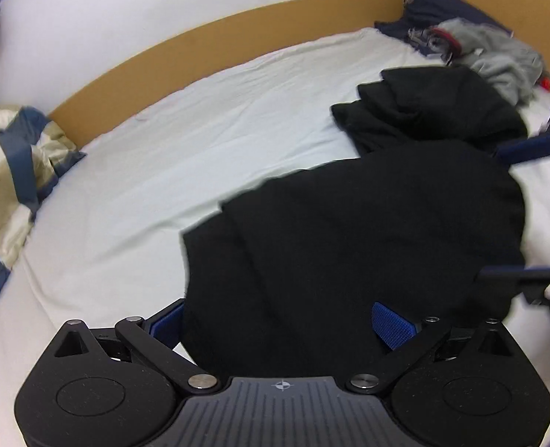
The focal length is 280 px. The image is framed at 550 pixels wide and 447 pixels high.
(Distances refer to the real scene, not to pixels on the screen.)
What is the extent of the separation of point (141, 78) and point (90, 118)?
0.250 metres

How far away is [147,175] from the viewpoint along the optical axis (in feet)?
1.955

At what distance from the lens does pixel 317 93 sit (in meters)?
0.678

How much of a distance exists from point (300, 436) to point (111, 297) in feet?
1.326

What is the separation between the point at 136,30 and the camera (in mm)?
789

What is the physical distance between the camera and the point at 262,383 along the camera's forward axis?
59mm

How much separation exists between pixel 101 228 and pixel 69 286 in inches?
5.74

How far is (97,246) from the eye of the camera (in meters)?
0.446

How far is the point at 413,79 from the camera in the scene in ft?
1.320

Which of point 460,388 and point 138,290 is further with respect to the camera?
point 138,290

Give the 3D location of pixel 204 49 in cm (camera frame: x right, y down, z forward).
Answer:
(-26.8, -64.8, 84.7)

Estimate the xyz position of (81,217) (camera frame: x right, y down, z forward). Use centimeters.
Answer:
(-48.0, -2.0, 55.5)

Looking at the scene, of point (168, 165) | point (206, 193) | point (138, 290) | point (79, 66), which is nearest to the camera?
point (138, 290)

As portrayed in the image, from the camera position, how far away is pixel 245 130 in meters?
0.617

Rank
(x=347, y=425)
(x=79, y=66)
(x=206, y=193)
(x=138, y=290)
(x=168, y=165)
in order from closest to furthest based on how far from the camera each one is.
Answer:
(x=347, y=425) < (x=138, y=290) < (x=206, y=193) < (x=168, y=165) < (x=79, y=66)

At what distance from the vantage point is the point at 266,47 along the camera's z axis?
3.046 ft

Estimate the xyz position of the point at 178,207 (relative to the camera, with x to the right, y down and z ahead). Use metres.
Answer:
(-0.171, -0.029, 0.464)

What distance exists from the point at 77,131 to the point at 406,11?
159.2cm

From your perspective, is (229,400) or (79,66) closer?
(229,400)

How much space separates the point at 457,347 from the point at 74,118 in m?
1.166

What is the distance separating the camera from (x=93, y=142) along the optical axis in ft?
2.791

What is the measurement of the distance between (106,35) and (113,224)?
0.883 meters

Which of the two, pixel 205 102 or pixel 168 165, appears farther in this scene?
pixel 205 102
